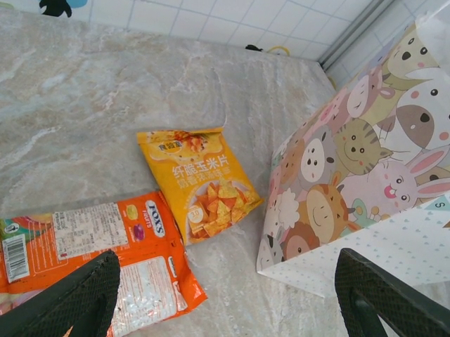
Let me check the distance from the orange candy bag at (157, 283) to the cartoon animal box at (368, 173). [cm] About 22cm.
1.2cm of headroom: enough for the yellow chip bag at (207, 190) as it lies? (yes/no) No.
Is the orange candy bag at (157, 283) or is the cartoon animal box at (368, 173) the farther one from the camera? The orange candy bag.
